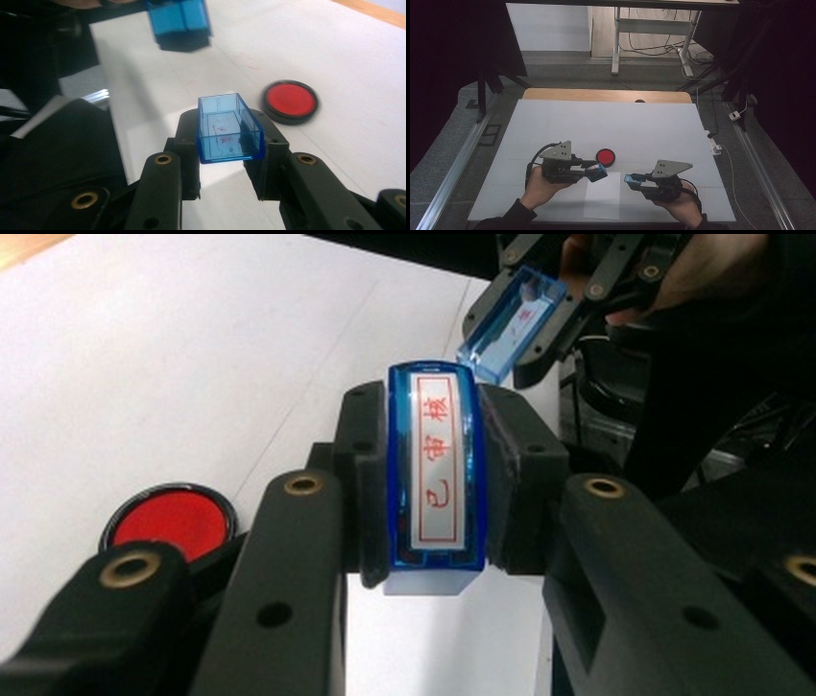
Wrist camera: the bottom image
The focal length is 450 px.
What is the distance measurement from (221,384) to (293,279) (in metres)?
0.170

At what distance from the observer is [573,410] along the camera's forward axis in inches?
36.34

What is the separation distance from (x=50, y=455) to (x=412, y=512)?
0.925ft

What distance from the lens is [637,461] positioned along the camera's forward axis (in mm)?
460

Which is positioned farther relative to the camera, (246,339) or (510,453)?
(246,339)

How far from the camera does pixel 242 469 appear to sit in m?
0.283

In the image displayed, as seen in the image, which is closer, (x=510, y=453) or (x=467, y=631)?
(x=510, y=453)

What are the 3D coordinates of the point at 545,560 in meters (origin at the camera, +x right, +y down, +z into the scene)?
(0.027, 0.019, 0.089)

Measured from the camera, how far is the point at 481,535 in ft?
0.313

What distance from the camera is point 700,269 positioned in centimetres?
22.8

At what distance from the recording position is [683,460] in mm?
430

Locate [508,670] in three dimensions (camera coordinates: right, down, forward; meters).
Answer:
(0.052, 0.106, 0.230)

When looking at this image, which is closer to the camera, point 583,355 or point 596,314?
point 596,314

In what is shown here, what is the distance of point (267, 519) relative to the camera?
0.231 ft

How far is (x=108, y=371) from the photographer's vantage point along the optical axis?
0.321 metres

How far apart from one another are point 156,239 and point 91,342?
0.604ft

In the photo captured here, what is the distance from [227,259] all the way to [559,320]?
0.394 meters

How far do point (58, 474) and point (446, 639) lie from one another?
247 millimetres

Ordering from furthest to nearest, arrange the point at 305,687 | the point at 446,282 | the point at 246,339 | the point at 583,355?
the point at 583,355
the point at 446,282
the point at 246,339
the point at 305,687

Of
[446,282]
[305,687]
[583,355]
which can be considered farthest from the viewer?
[583,355]

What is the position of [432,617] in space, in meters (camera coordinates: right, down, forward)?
(0.013, 0.082, 0.241)

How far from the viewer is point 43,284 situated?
37.7cm

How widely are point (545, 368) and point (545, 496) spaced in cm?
11.1
